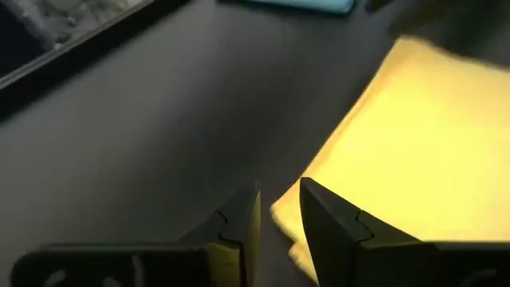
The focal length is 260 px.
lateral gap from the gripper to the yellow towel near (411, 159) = Right: 0.099 m.
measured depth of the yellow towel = 0.181 m.
